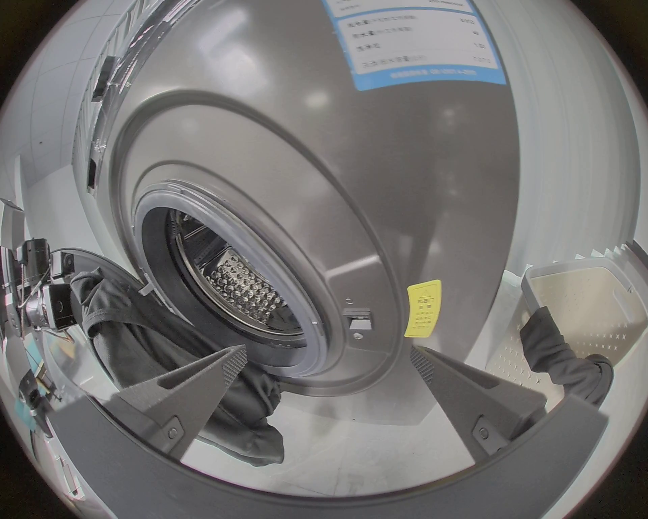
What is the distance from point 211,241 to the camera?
0.436m

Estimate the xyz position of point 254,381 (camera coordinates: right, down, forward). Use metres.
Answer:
(-0.124, 0.218, 0.262)

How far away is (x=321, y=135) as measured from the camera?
0.064m

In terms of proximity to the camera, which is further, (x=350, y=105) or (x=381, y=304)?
(x=381, y=304)

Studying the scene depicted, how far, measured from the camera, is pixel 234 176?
9.5cm

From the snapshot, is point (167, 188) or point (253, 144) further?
point (167, 188)

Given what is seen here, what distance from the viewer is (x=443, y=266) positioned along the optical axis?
0.269 ft

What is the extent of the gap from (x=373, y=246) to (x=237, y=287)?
508mm

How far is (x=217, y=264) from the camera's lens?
1.597ft

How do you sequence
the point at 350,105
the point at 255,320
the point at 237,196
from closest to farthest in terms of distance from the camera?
the point at 350,105 < the point at 237,196 < the point at 255,320

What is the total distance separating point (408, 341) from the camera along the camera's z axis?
12.6cm

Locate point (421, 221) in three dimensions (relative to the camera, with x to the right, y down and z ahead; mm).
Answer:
(44, -17, 73)

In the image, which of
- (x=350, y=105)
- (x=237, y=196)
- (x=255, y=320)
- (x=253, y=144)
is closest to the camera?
(x=350, y=105)

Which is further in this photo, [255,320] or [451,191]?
[255,320]

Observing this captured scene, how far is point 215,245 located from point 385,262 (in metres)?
0.509

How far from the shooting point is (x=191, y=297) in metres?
0.304

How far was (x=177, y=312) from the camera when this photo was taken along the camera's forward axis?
27.4 cm

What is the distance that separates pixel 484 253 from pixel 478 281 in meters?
0.019

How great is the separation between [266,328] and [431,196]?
379 millimetres

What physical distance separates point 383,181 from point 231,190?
9.2 cm

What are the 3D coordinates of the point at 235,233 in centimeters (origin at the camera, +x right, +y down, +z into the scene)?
(-6.2, -1.7, 11.3)

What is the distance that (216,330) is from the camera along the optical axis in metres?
0.312
